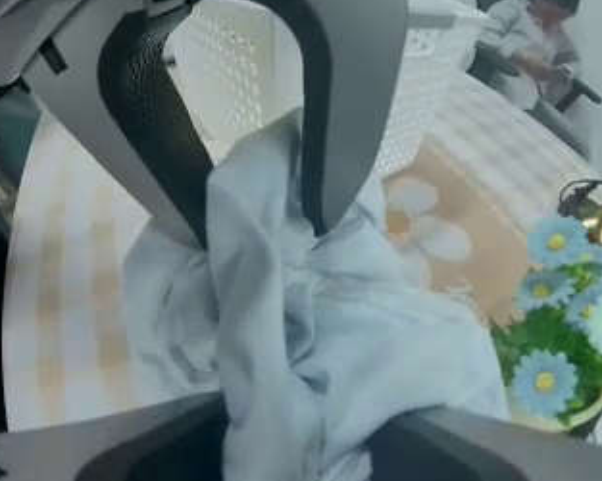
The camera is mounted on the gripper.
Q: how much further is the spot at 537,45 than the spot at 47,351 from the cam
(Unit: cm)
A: 58.8
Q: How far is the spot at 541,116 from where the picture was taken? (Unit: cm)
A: 91.6
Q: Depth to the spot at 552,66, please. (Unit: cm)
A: 88.4
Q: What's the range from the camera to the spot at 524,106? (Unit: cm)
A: 93.7
